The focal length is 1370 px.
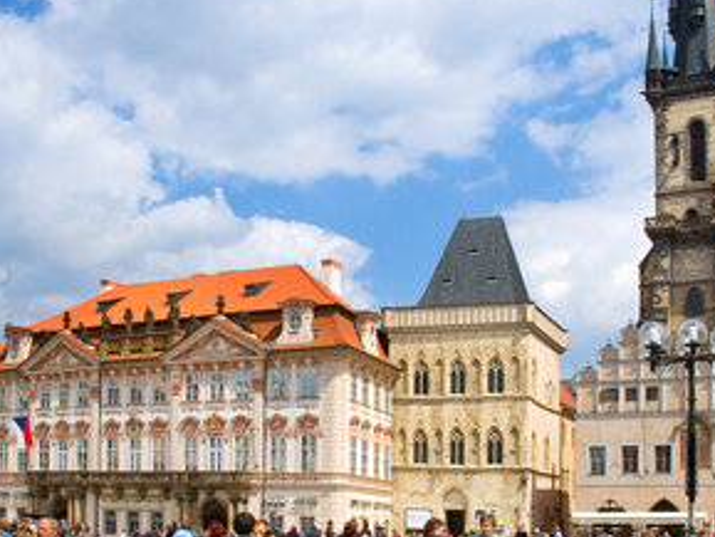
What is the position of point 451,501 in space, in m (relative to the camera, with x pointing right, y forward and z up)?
(4.25, 62.03, -10.53)

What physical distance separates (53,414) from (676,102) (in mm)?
39143

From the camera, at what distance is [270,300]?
6347 cm

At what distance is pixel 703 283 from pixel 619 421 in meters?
13.4

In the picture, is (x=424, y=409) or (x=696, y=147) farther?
(x=696, y=147)

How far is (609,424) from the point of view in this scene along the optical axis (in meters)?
64.2

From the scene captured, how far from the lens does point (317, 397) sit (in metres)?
59.4

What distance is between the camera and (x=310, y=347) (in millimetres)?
59405

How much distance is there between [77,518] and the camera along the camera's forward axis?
63.3 metres

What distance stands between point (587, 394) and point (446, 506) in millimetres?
8810

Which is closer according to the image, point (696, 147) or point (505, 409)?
point (505, 409)

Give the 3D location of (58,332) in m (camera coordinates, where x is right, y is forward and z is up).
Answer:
(-14.62, 66.68, -3.14)

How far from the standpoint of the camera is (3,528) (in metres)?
17.0

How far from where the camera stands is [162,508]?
61027 mm

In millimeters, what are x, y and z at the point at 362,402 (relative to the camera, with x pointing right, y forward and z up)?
(217, 60814, -5939)

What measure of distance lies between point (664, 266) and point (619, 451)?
1507 centimetres

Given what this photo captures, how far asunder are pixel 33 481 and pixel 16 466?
3.26 meters

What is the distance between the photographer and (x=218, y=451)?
203 feet

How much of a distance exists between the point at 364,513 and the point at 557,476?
1247 cm

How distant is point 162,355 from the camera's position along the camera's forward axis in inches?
2500
